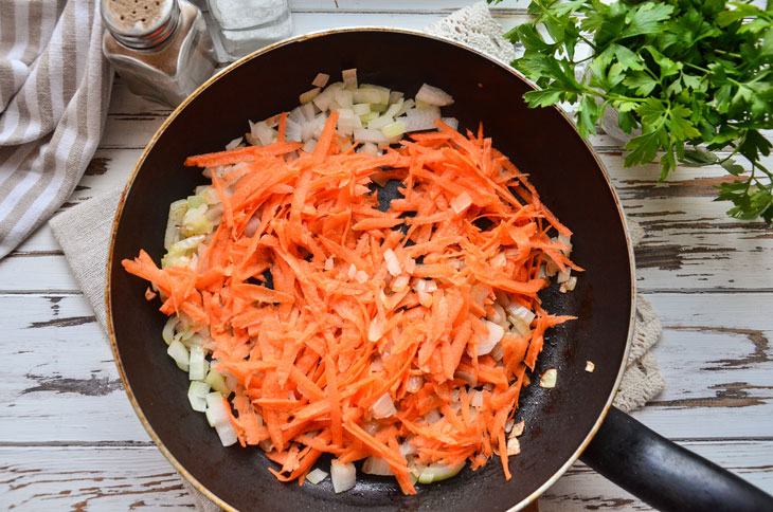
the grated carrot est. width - 208 mm
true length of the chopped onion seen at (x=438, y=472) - 22 mm
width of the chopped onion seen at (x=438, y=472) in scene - 8 mm
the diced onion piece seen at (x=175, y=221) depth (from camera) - 380 mm
